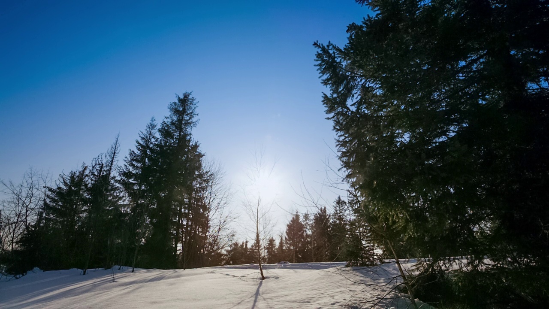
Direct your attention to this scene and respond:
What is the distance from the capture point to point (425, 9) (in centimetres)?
552

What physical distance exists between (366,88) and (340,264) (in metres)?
8.02

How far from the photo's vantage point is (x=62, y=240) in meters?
18.2

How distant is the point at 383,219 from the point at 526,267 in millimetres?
2210

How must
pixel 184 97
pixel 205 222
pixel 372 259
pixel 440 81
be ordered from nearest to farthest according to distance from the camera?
pixel 440 81 < pixel 372 259 < pixel 205 222 < pixel 184 97

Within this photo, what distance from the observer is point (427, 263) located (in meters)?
4.84

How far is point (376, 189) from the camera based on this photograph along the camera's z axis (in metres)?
4.40

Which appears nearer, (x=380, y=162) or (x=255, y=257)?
(x=380, y=162)

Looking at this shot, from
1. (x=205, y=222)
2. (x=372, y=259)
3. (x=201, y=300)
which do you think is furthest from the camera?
(x=205, y=222)

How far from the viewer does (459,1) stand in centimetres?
513

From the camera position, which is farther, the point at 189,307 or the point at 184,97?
the point at 184,97

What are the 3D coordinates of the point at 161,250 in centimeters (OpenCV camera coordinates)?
(-910, 769, 1988)

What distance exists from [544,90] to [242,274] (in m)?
11.0

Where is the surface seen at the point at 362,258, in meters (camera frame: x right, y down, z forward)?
(3.05, 3.62, 8.61)

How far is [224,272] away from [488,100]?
37.5 ft

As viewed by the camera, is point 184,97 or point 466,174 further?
point 184,97

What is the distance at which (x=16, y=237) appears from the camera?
1633 centimetres

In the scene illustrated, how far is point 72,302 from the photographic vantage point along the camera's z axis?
623 cm

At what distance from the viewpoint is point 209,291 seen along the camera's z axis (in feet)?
23.7

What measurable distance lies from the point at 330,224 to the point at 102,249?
16914mm

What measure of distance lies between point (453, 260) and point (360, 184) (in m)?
2.15

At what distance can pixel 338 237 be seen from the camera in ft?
24.6

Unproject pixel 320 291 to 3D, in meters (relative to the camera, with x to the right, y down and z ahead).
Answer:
(1.24, 3.67, 6.66)
